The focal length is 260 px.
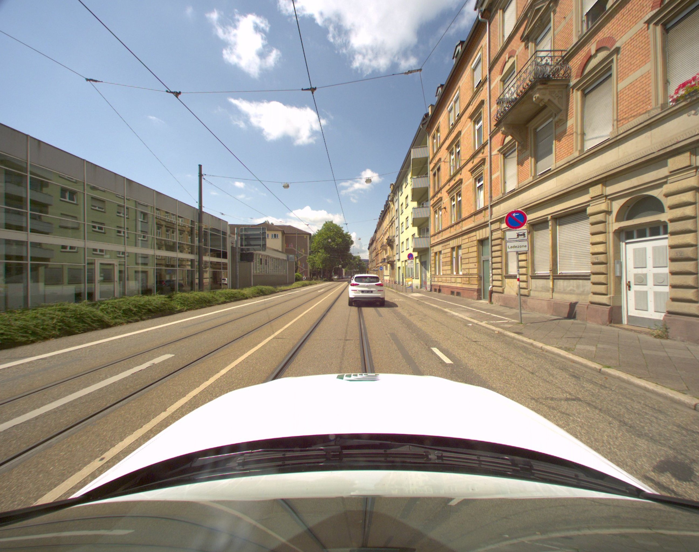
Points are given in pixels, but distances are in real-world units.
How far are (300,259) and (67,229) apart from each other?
2216 inches

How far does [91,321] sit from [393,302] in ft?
40.9

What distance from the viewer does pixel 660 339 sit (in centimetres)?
560

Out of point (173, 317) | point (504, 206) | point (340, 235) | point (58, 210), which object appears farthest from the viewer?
point (340, 235)

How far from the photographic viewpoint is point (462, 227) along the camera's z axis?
1673 centimetres

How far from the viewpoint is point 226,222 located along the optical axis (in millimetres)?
26771

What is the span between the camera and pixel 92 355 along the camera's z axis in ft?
16.6

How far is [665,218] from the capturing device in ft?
18.9

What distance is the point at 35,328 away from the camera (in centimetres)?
653

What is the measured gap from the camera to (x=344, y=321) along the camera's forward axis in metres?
8.71

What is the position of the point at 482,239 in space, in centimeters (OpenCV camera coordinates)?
(710, -193, 1448)

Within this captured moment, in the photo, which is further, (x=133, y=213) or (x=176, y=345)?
(x=133, y=213)

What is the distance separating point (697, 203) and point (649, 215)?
96 cm

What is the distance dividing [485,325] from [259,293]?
59.9 ft

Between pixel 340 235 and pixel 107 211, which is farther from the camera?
pixel 340 235

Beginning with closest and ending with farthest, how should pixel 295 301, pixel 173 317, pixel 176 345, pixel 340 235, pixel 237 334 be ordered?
pixel 176 345
pixel 237 334
pixel 173 317
pixel 295 301
pixel 340 235

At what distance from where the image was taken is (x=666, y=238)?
5.75 metres

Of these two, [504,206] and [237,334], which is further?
[504,206]

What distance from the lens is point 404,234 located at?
36.1m

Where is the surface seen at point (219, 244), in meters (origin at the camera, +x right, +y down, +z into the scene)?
(-13.17, -2.87, 25.61)

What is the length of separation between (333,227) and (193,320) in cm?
6654

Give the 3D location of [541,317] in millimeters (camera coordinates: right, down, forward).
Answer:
(6205, 1400, 8655)

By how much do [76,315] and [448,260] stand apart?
753 inches
